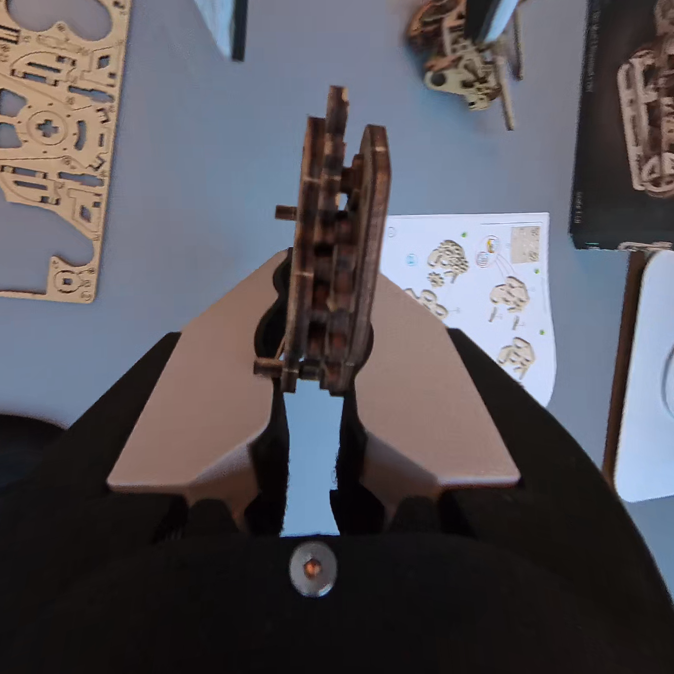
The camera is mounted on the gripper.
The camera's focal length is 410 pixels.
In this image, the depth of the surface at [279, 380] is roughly 83 mm.
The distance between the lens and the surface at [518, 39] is 238 mm.
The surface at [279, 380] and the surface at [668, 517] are 501 mm apart.
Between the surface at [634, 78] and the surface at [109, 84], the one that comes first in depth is the surface at [109, 84].
